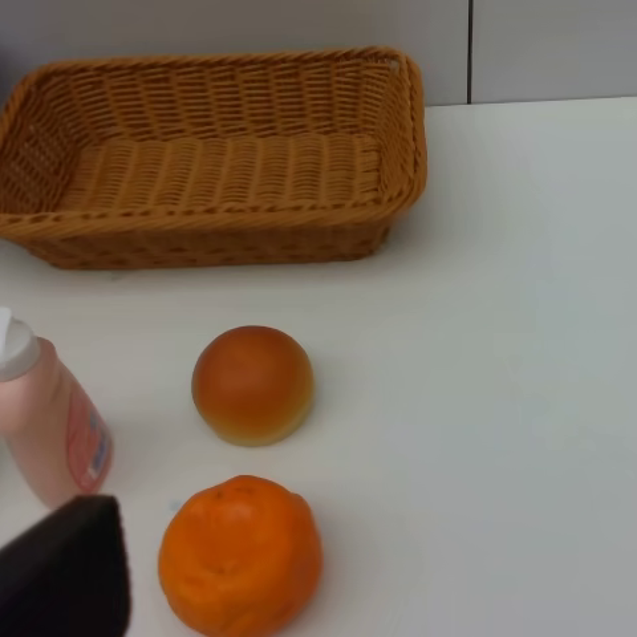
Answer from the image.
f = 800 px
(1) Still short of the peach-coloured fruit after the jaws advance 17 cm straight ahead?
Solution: yes
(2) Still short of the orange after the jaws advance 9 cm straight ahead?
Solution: yes
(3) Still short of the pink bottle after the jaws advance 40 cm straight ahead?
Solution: no
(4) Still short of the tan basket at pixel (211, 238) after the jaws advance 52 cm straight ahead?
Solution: no
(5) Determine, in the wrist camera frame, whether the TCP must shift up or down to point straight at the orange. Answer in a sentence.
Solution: Judging by the wrist camera, the tool tip reaches alignment with the orange by moving down.
